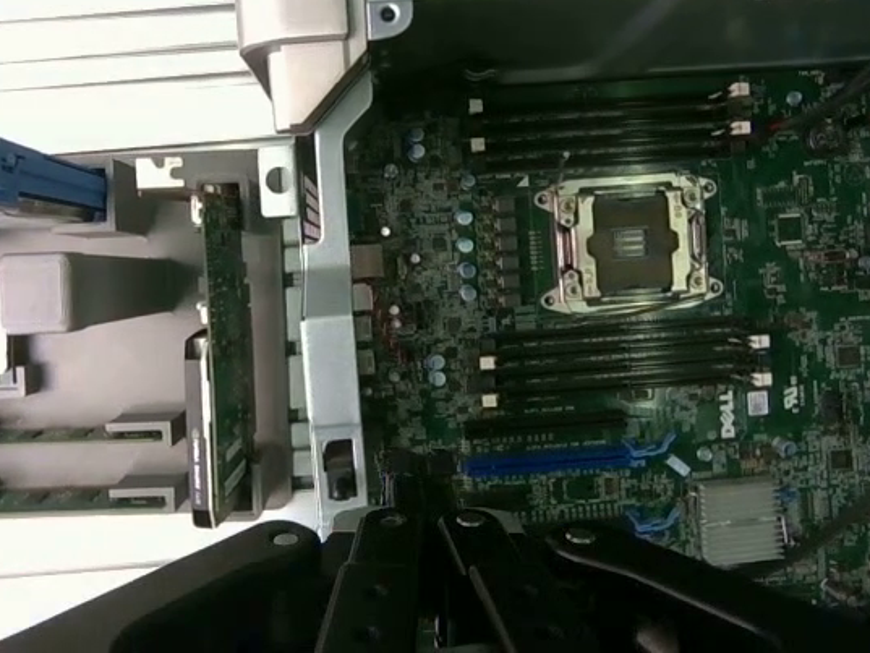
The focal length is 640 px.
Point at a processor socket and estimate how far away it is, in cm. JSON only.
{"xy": [631, 248], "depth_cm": 35.1}
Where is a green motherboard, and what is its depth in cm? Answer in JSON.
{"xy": [671, 397], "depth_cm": 35.5}
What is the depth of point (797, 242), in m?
0.35
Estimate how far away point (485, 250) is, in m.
0.35
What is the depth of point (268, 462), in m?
0.35
